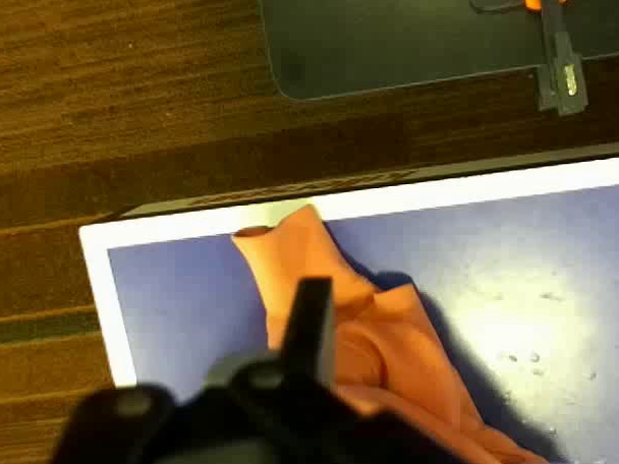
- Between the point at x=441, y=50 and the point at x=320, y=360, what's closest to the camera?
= point at x=320, y=360
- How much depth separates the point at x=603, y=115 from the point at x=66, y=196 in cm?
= 27.6
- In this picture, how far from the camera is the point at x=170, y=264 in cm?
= 63.5
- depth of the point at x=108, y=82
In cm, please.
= 138.2
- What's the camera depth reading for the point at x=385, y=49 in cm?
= 51.1
